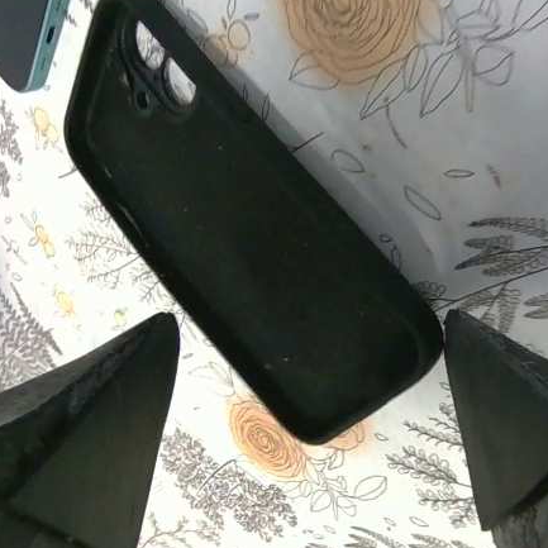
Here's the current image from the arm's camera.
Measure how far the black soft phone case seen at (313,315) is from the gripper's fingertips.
Approx. 1.3 in
